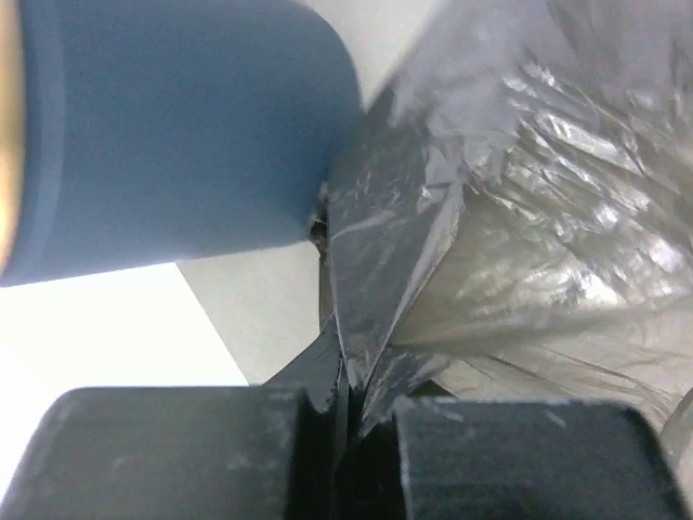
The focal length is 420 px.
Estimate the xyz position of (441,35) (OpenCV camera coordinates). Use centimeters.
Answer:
(6.2, -15.7, 29.3)

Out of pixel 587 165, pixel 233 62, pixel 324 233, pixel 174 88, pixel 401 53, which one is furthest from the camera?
pixel 324 233

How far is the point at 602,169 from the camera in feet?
0.818

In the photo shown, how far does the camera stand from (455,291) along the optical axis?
0.294 metres

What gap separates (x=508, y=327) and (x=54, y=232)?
266mm

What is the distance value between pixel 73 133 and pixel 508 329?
26.7 cm

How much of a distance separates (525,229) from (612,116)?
8.1cm

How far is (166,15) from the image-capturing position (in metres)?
0.202

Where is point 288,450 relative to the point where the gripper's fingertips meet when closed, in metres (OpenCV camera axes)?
(-0.006, -0.004, -0.114)

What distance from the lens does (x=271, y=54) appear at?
0.257 metres

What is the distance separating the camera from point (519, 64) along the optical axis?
10.54 inches

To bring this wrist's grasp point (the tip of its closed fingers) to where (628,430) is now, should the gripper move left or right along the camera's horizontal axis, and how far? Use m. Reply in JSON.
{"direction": "right", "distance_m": 0.020}

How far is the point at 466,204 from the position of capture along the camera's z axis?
28.8 centimetres

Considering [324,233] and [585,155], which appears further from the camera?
[324,233]

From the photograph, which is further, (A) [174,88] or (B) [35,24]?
(A) [174,88]

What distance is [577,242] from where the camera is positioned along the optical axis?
26.2 centimetres

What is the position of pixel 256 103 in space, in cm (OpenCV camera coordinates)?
(-5.7, -9.3, 24.9)

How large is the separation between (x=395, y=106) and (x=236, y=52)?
0.122 m

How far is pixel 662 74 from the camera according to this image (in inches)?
9.09

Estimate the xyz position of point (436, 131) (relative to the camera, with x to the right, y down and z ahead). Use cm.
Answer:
(6.0, -9.1, 29.7)

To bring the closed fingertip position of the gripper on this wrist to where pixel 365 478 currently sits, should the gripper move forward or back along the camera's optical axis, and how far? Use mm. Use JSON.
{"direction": "back", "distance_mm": 87}

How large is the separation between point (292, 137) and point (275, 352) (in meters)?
0.246

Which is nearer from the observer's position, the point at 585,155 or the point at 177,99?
the point at 177,99

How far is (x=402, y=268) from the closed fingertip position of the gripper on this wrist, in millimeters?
132

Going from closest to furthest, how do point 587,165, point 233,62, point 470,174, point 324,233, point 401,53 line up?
1. point 233,62
2. point 587,165
3. point 470,174
4. point 401,53
5. point 324,233

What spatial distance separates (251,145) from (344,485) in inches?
8.76

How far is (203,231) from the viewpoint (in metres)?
0.270
